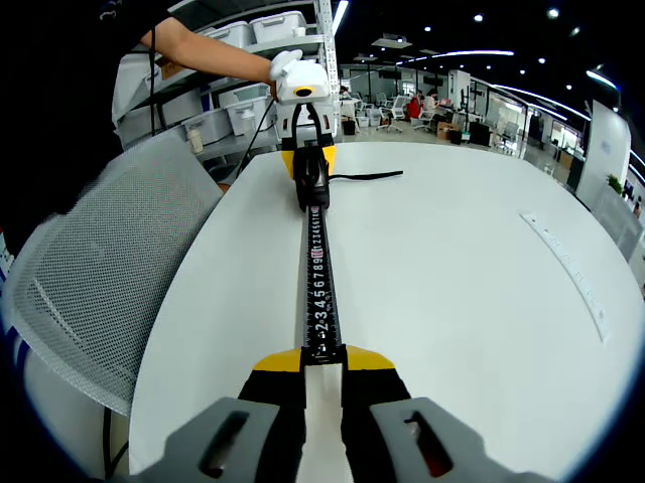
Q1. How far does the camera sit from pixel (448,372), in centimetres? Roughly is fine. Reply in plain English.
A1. The range from the camera to pixel (448,372) is 13 cm.

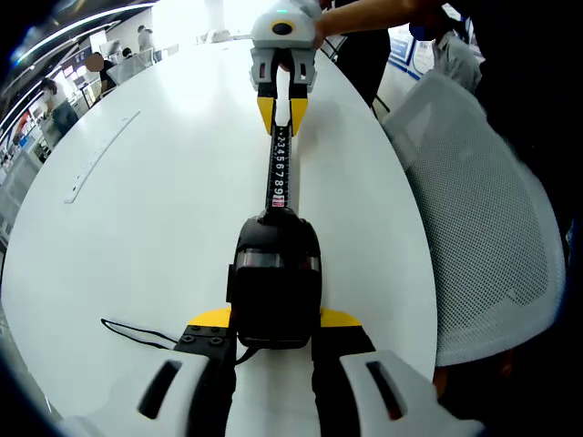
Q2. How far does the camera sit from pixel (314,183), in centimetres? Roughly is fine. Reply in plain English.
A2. The range from the camera to pixel (314,183) is 23 cm.

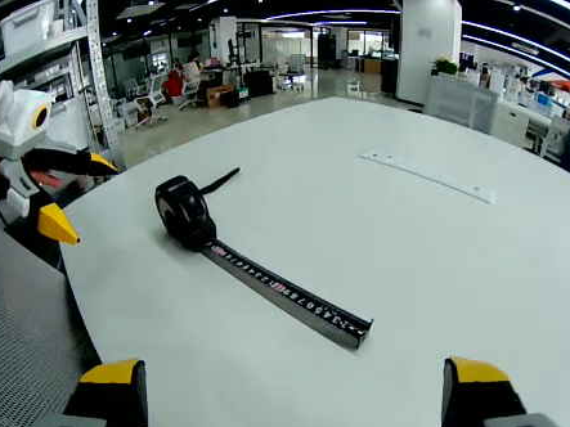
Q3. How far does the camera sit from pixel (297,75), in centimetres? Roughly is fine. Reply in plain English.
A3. The range from the camera to pixel (297,75) is 544 cm.

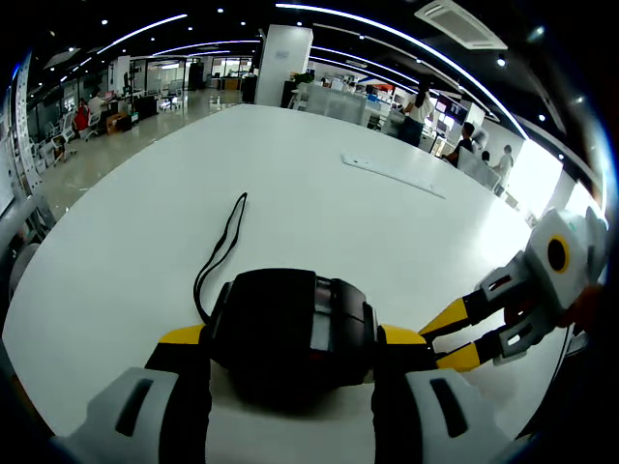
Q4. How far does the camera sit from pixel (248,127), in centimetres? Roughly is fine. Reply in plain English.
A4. The range from the camera to pixel (248,127) is 50 cm.

